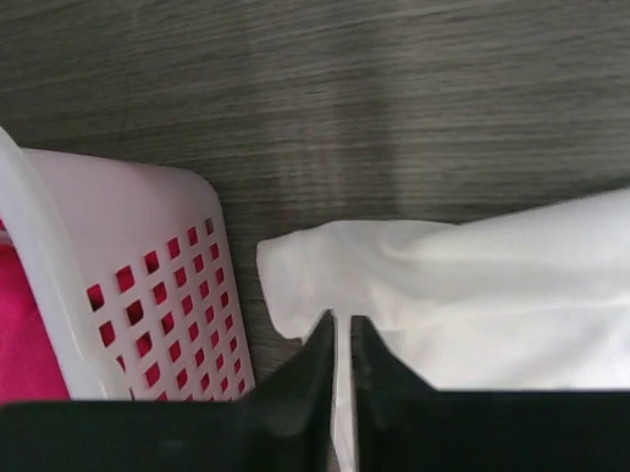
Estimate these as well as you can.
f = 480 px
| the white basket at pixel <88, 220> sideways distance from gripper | 65mm left |
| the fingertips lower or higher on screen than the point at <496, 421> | higher |
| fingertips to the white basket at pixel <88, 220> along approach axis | 6mm |
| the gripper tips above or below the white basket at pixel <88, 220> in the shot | below |
